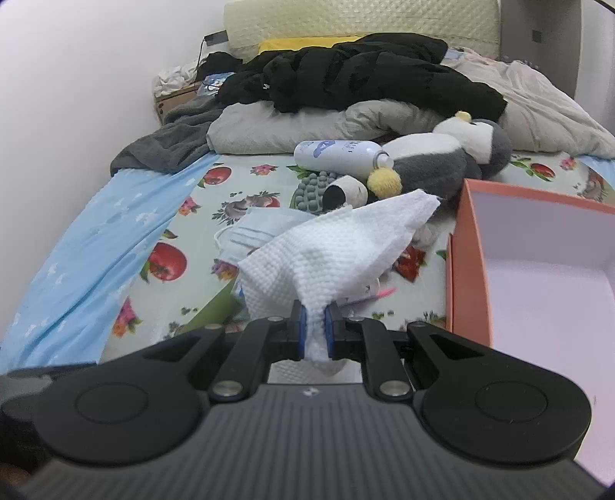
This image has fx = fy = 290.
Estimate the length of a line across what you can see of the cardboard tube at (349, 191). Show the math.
Physical span: about 5.9 cm
Edge pixels: (323, 195), (367, 189)
Span in the image = sqrt((367 - 323)^2 + (195 - 189)^2) = 44 px
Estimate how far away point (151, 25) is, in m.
1.208
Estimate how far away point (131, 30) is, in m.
1.087
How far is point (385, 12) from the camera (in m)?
1.327
